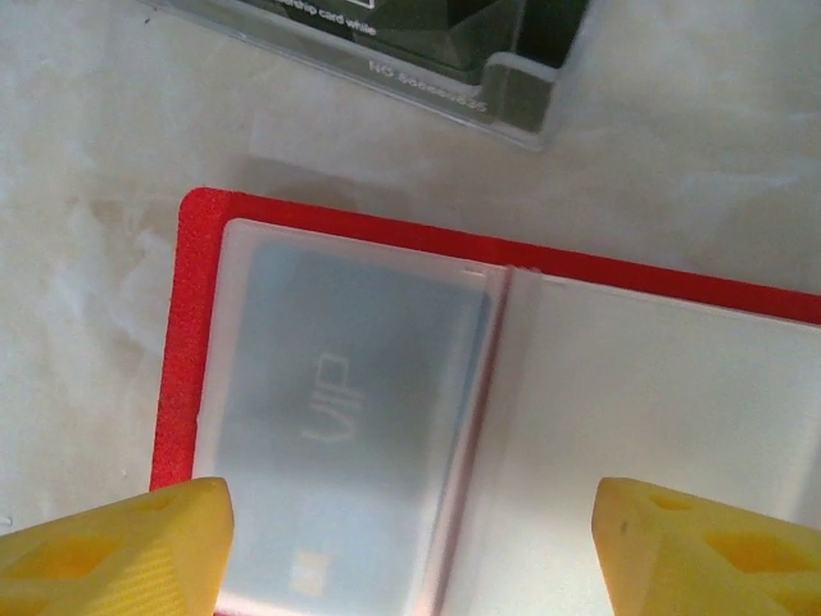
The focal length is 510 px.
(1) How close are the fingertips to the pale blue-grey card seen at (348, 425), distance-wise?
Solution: Roughly 2.7 centimeters.
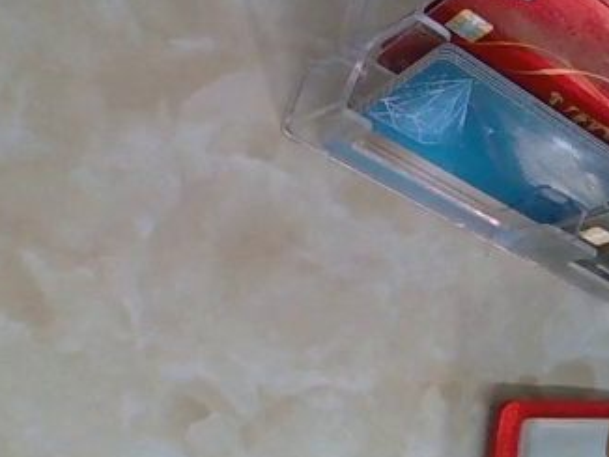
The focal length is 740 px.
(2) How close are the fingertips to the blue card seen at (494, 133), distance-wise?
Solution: Roughly 14.6 centimeters.
